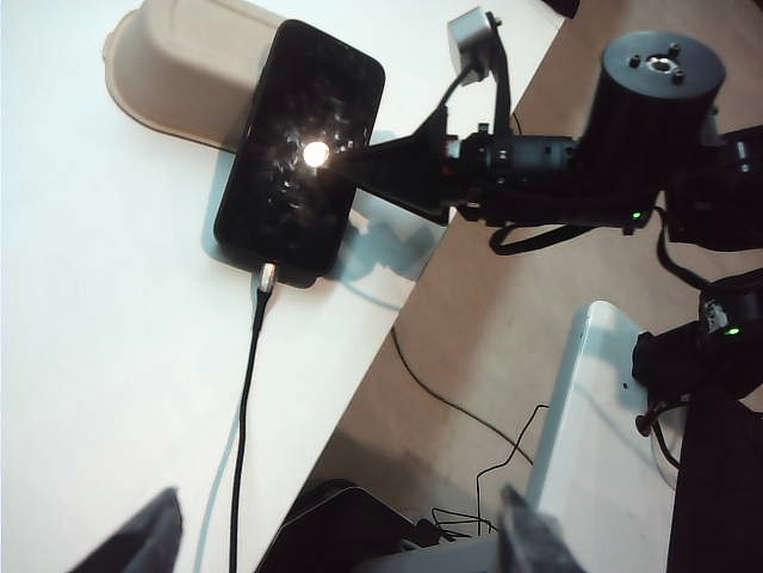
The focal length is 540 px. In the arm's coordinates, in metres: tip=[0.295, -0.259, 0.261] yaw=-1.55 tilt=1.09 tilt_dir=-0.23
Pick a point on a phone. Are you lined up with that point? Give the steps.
Phone: pixel (284, 208)
Where the gripper would land if lowered straight down: (167, 564)
Error right in the image: about 0.022 m
Error up in the image: about 0.210 m
Image right, in the arm's axes = (cos(yaw), sin(yaw)) = (cos(-1.55), sin(-1.55)) = (0.021, -1.000)
Image up, in the arm's axes = (-sin(yaw), cos(yaw)) = (1.000, 0.021)
Move = error right * image right + error up * image up = 0.022 * (0.021, -1.000) + 0.210 * (1.000, 0.021) = (0.210, -0.018) m
Target = tip + move = (0.295, -0.259) + (0.210, -0.018) = (0.505, -0.277) m
Length of the move = sqrt(0.210^2 + (-0.018)^2) = 0.211 m
Lined up (within 0.02 m)? 0.211 >= 0.02, so no
